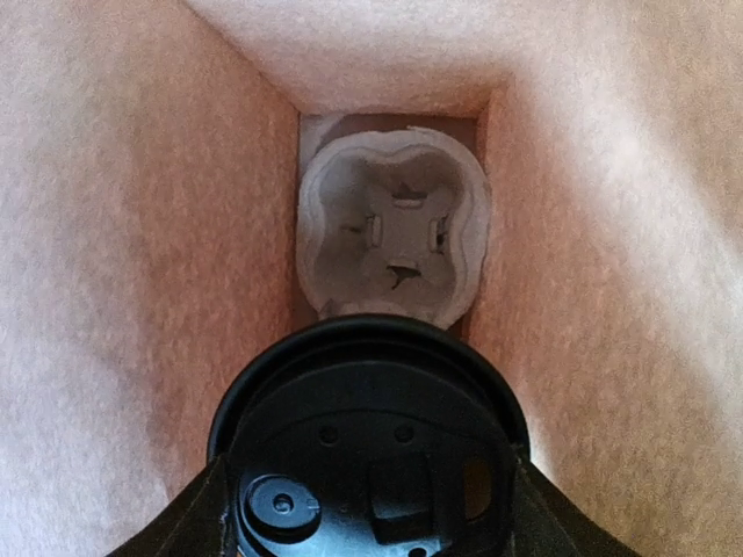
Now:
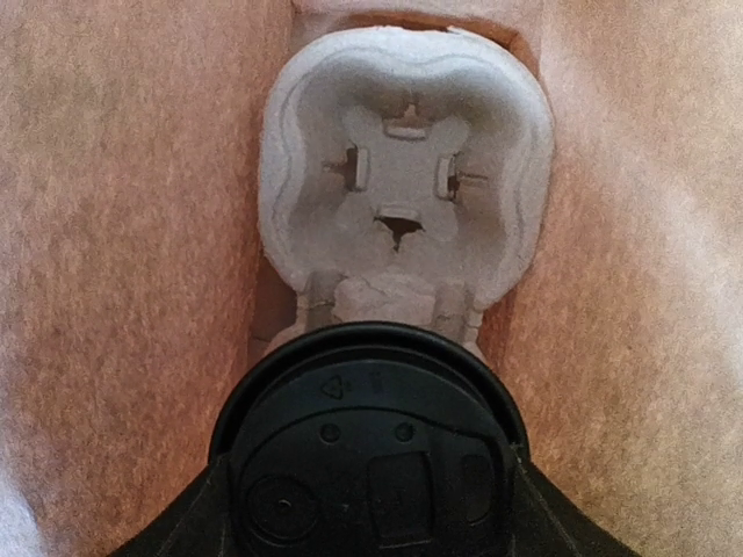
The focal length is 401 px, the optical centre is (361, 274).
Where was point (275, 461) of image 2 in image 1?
moved
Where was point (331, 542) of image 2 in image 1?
moved
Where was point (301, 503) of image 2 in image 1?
moved
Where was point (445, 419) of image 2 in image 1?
moved
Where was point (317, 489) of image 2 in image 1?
moved
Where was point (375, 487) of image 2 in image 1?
moved
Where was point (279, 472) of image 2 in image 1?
moved
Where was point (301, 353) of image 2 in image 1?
on the gripper
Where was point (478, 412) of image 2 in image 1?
on the gripper
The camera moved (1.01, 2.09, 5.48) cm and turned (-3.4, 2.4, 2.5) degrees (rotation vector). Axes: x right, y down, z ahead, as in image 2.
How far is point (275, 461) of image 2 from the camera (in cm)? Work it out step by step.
Same point in image 1: it moved, so can't triangulate
Depth by eye ≈ 7.7 cm
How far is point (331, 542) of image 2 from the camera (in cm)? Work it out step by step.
Same point in image 1: it moved, so can't triangulate
Depth by eye ≈ 7.1 cm
